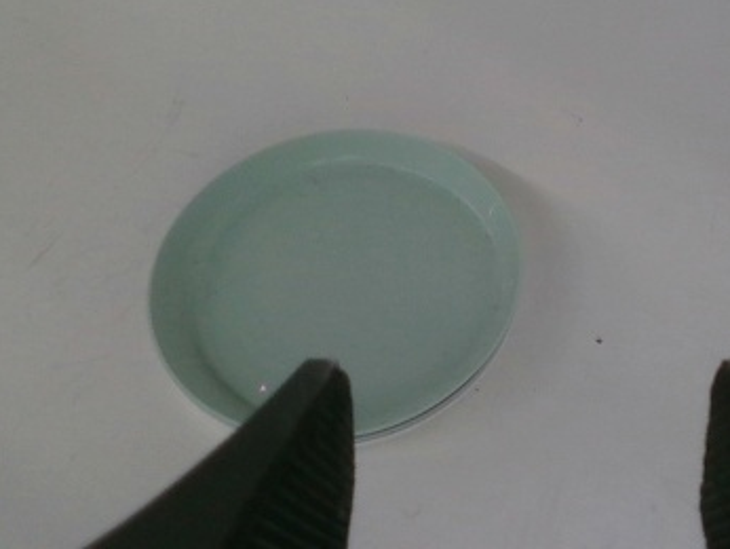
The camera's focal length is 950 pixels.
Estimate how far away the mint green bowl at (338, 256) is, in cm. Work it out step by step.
Physical size: about 18.6 cm
Opposite edges: (156, 260), (514, 301)
Size in the image = sqrt((514 - 156)^2 + (301 - 260)^2) = 360 px
Depth = focal length * physical size / size in the image = 950 * 18.6 / 360 = 49.1 cm
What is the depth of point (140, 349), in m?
0.487
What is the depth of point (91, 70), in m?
0.609
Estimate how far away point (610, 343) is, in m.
0.488
